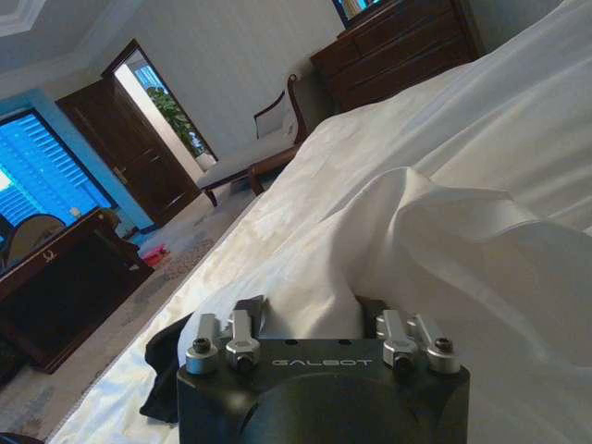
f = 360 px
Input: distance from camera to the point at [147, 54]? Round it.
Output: I'd estimate 428 cm.
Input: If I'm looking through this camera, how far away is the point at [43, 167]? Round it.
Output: Looks like 439 cm.
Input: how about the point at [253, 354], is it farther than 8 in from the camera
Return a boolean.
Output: False
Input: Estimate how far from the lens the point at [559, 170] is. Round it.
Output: It's about 32 cm away.
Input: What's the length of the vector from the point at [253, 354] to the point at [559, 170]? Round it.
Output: Just about 33 cm.
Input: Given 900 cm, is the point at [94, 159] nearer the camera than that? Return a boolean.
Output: True
